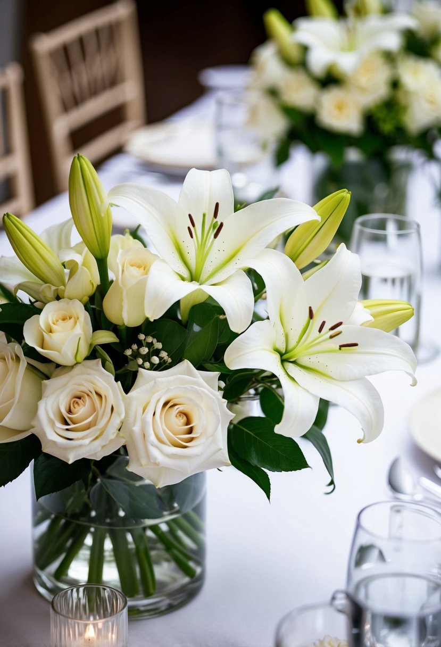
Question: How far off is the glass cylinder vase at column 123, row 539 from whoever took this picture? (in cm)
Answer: It's 92.4 cm away.

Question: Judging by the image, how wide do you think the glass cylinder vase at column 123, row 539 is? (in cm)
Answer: Just about 13.5 cm.

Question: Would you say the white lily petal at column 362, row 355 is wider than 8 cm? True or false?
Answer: False.

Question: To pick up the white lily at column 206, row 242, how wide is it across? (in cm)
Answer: 15.0 cm, roughly.

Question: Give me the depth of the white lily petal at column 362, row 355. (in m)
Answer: The depth is 0.854 m.

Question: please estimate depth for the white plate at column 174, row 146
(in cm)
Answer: Estimated at 207.1 cm.

